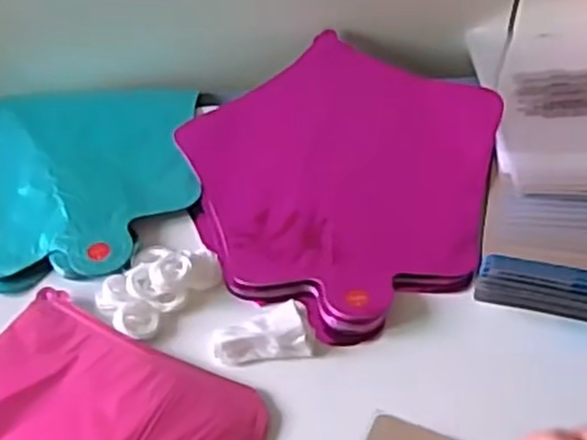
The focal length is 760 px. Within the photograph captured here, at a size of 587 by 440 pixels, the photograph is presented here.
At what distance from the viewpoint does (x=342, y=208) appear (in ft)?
1.758

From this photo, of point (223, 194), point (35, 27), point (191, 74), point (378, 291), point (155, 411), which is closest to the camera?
point (155, 411)

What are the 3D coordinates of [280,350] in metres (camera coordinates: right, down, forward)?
(-0.008, 0.081, 0.470)

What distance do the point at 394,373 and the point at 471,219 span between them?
5.01 inches

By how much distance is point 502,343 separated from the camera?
1.548 ft

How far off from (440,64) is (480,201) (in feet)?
0.505

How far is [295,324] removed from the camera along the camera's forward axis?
0.472m

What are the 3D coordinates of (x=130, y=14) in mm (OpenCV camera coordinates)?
(-143, -179, 675)

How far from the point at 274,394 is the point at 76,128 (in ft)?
0.908

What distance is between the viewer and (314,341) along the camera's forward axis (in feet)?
1.552

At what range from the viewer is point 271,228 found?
527 mm

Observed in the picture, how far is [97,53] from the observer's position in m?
0.676

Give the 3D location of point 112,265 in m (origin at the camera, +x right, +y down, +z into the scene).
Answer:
(-0.123, 0.031, 0.514)

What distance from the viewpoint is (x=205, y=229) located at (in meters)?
0.542

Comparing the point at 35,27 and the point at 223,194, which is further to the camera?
the point at 35,27

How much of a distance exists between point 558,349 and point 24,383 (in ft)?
1.078

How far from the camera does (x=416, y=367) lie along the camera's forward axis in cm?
46.9

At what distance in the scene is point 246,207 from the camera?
543 millimetres

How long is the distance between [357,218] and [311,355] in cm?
10.9

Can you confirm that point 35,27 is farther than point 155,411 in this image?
Yes

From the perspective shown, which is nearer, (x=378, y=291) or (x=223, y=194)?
(x=378, y=291)

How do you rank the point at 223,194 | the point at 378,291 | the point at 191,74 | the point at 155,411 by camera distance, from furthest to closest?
the point at 191,74
the point at 223,194
the point at 378,291
the point at 155,411

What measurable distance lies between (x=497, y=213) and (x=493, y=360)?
0.357 feet
